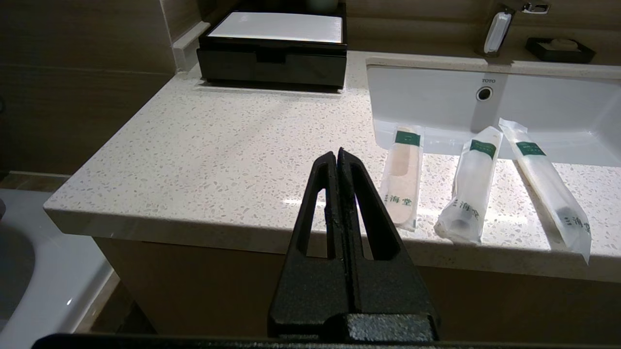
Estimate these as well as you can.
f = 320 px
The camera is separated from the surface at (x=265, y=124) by 40 centimeters.
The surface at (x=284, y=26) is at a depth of 50 centimeters.
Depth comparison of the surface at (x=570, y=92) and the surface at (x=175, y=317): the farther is the surface at (x=570, y=92).
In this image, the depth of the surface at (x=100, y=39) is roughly 49 centimeters.
